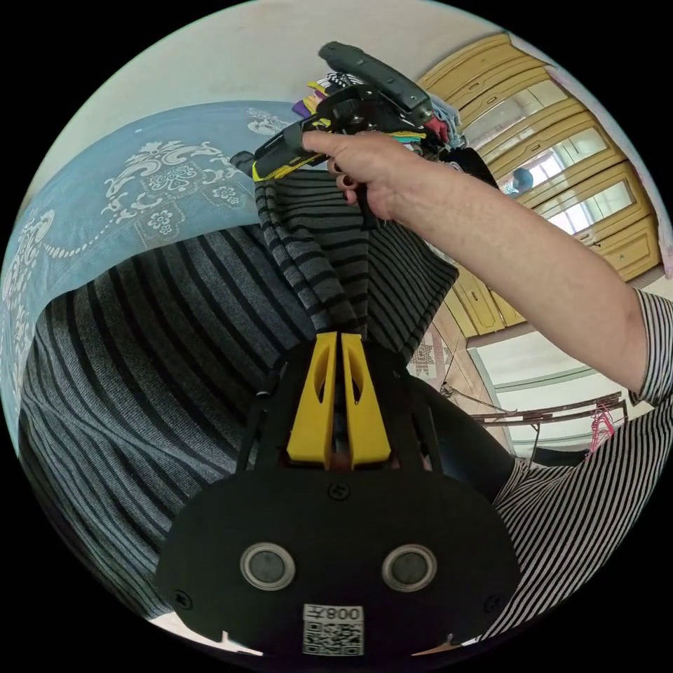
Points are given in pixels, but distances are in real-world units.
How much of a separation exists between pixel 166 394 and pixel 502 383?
2.715 meters

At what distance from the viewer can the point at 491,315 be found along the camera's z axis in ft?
5.180

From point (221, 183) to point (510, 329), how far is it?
89.93 inches

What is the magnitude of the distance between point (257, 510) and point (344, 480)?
0.089 feet

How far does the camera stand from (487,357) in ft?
5.789

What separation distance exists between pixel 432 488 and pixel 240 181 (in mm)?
502

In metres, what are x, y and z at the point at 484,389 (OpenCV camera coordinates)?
(1.805, 0.580, 2.039)

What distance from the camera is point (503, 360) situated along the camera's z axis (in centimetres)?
164.7

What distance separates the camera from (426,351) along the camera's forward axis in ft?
4.815

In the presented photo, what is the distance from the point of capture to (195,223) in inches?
9.18

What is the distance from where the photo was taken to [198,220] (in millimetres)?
237

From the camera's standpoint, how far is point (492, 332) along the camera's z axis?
1.686 meters

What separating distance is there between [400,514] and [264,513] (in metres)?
0.038

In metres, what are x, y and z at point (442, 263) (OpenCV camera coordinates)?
(0.294, -0.229, 0.494)

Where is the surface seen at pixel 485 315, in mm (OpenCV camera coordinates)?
(1431, -275, 1618)

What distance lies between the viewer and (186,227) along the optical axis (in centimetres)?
22.5

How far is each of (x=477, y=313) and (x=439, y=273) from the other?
1614 millimetres

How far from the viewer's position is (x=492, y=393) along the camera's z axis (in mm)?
2043
